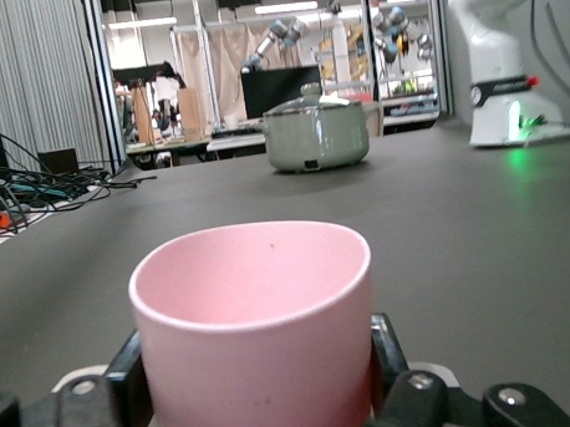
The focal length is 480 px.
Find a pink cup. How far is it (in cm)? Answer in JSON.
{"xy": [218, 366], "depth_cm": 10.4}
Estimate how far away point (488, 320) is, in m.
0.312
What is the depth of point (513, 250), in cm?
42.8
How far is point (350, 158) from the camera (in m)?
1.087
